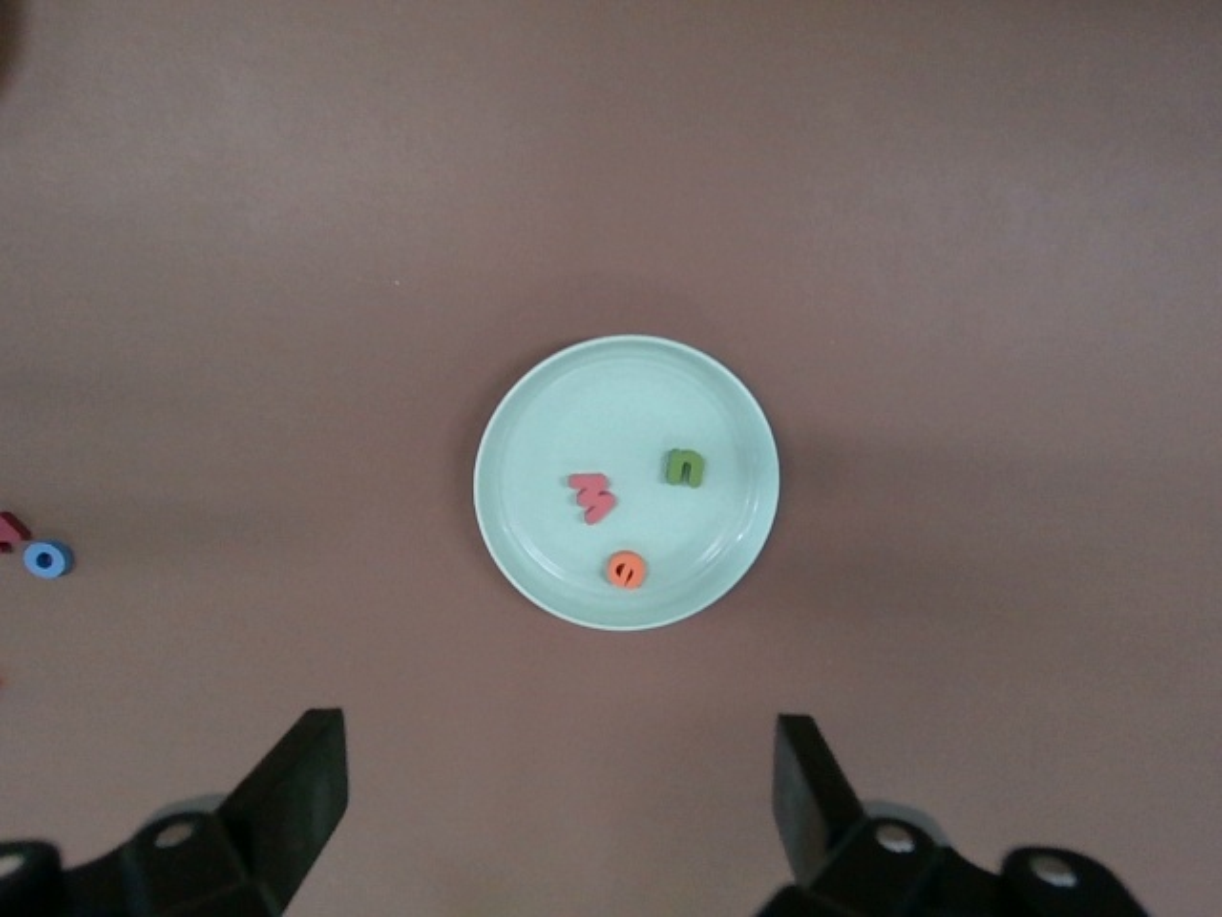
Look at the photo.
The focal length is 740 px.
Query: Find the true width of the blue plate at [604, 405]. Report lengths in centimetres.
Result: 19.7 centimetres
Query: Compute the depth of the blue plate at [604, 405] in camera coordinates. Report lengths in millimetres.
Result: 484 millimetres
